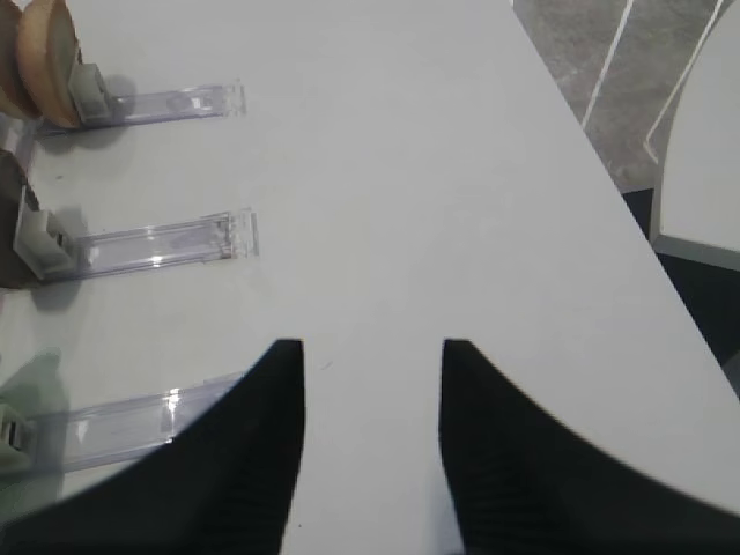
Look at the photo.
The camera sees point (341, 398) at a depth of 33.0cm.
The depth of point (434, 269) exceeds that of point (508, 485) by 31.1cm.
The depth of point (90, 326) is 35.6cm.
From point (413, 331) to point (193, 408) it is 13.8cm.
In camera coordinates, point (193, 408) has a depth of 32.6cm.
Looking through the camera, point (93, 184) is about 42.6cm away.
